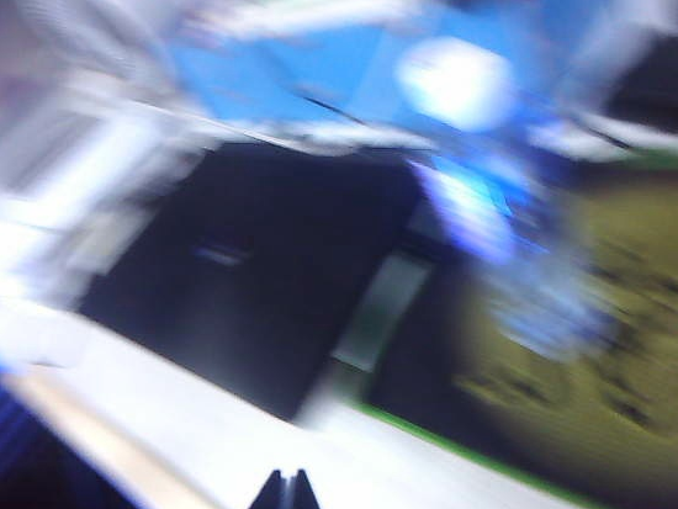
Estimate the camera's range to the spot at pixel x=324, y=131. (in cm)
About 63 centimetres.

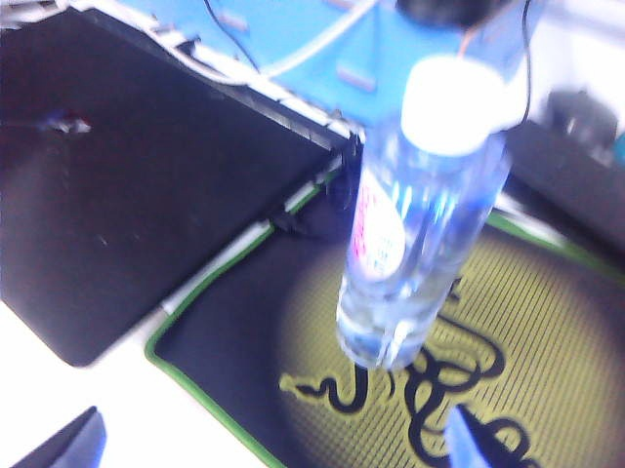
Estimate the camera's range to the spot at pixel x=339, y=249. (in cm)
About 33 centimetres.

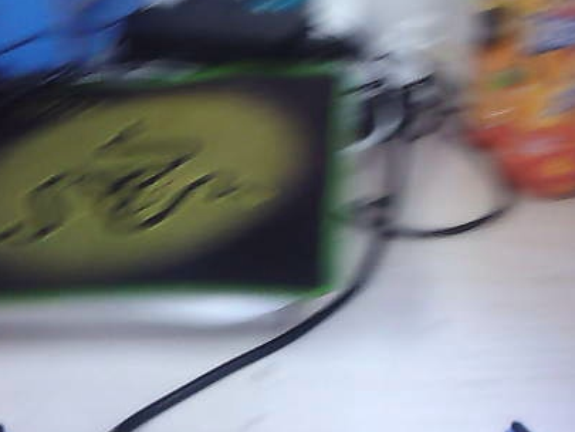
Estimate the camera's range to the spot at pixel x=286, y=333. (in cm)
About 36 centimetres.

